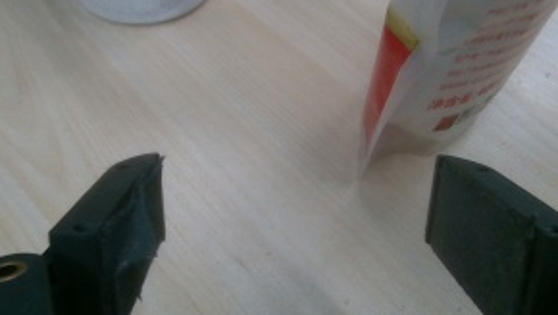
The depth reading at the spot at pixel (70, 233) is 59 mm.
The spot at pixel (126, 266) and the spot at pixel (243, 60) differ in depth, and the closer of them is the spot at pixel (126, 266).
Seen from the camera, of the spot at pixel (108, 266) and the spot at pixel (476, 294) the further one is the spot at pixel (476, 294).
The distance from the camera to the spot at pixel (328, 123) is 187 mm.
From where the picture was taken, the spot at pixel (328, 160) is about 175 mm away.
